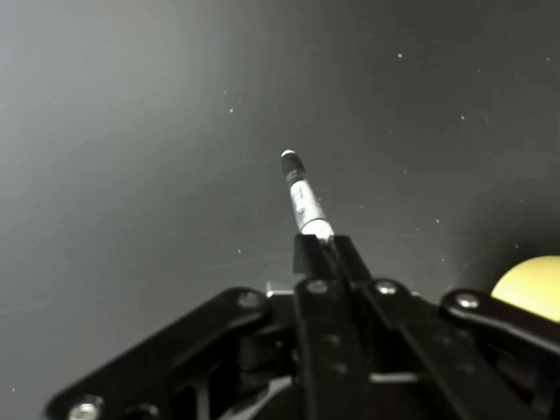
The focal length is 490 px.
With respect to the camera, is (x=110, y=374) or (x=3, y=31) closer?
(x=110, y=374)

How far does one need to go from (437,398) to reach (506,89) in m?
0.317

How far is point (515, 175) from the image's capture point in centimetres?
35.8

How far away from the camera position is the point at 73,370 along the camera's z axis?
33.2 cm

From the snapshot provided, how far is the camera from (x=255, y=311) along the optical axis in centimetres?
11.7

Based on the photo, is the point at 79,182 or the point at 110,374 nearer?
the point at 110,374

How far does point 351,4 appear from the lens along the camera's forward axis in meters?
0.344

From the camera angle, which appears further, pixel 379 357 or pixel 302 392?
pixel 379 357

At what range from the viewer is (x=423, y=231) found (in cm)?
35.2

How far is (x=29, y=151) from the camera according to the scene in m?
0.325

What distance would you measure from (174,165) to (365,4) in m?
0.172

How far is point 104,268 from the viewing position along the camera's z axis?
33.3 centimetres

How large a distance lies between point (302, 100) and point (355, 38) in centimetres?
5.6

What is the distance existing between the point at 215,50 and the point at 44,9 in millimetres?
120

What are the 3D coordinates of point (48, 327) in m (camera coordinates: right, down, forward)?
(-0.161, 0.082, 0.330)

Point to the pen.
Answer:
(306, 203)

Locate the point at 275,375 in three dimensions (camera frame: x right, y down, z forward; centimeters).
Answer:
(-0.1, 4.2, 12.6)

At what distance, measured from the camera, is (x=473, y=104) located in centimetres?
35.3
